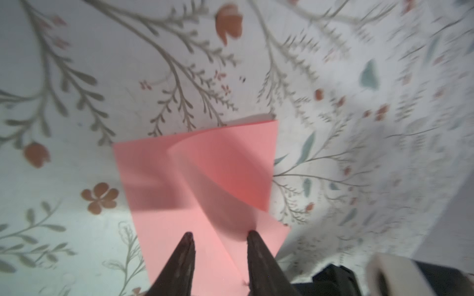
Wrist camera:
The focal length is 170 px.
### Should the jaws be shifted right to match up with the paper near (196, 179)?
No.

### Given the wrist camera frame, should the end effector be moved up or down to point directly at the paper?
up

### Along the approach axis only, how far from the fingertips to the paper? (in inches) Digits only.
0.9

